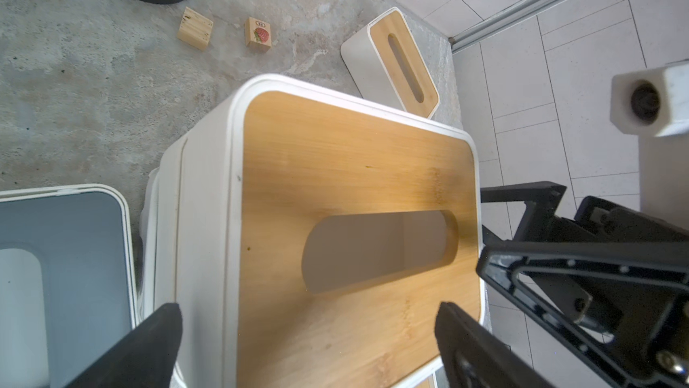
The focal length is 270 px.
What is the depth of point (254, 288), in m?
0.08
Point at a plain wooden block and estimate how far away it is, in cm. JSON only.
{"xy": [194, 34], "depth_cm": 28.2}
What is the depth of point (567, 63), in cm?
58.0
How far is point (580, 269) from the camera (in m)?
0.13
